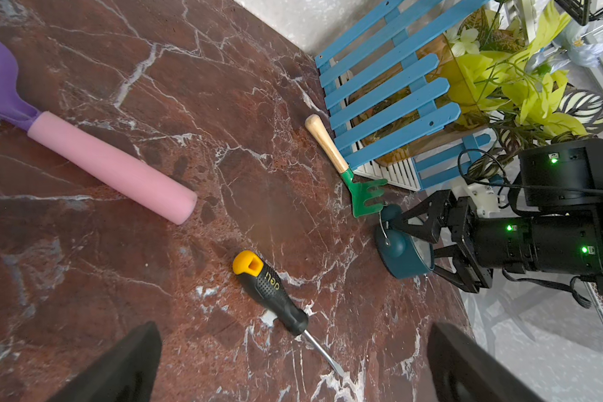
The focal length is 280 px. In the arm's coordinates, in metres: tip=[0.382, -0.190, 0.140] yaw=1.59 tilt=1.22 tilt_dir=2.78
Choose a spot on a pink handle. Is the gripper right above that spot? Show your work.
Pink handle: pixel (110, 164)
Where the gripper would land: (141, 358)
Offset right in the image ≈ -0.055 m
Offset up in the image ≈ 0.096 m
Image right, in the arm's axes = (cos(yaw), sin(yaw)) = (cos(1.59), sin(1.59)) = (-0.019, 1.000)
Image up, in the arm's axes = (-sin(yaw), cos(yaw)) = (-1.000, -0.019)
Move = offset right × image right + offset up × image up = -0.055 × (-0.019, 1.000) + 0.096 × (-1.000, -0.019) = (-0.095, -0.057) m
New position = tip + move = (0.382, -0.190) + (-0.095, -0.057) = (0.287, -0.247) m
Distance to move = √((-0.095)² + (-0.057)²) = 0.111 m
Lined up (within 0.02 m)? 0.111 ≥ 0.02, so no
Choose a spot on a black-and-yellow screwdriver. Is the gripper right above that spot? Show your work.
Black-and-yellow screwdriver: pixel (258, 278)
Where the gripper would land: (141, 358)
Offset right in the image ≈ 0.067 m
Offset up in the image ≈ 0.053 m
Image right, in the arm's axes = (cos(yaw), sin(yaw)) = (cos(1.59), sin(1.59)) = (-0.019, 1.000)
Image up, in the arm's axes = (-sin(yaw), cos(yaw)) = (-1.000, -0.019)
Move = offset right × image right + offset up × image up = 0.067 × (-0.019, 1.000) + 0.053 × (-1.000, -0.019) = (-0.054, 0.066) m
New position = tip + move = (0.382, -0.190) + (-0.054, 0.066) = (0.328, -0.124) m
Distance to move = √((-0.054)² + 0.066²) = 0.085 m
Lined up (within 0.02 m)? 0.085 ≥ 0.02, so no
